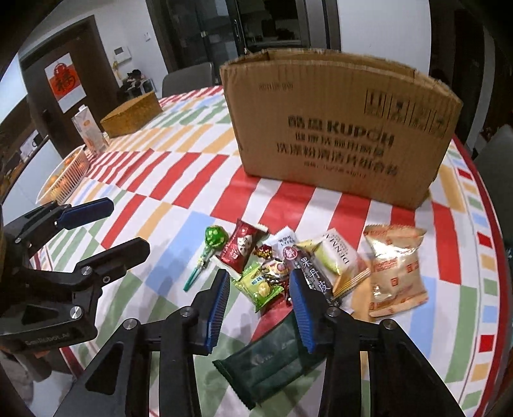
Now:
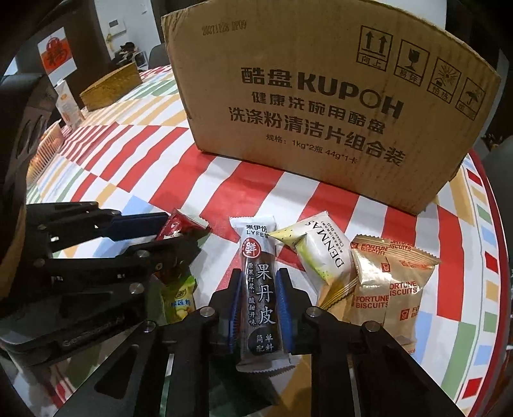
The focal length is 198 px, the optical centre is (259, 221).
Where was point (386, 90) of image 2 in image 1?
[383, 129]
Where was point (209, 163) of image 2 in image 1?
[257, 184]
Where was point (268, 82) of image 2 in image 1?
[307, 127]
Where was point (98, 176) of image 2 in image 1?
[148, 196]
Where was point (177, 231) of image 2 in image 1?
[248, 234]
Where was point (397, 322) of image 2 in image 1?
[406, 274]
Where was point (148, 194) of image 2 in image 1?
[208, 209]
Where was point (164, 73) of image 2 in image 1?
[183, 102]
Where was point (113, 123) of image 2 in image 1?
[147, 149]
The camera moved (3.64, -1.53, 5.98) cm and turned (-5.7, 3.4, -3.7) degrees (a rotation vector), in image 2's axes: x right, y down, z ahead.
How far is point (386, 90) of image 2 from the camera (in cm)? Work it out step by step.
In image 1: (383, 129)
Lens distortion: too large to triangulate
Estimated depth: about 7.4 cm
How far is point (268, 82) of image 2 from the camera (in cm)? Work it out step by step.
In image 1: (307, 127)
Lens distortion: too large to triangulate
Estimated depth: about 10.4 cm
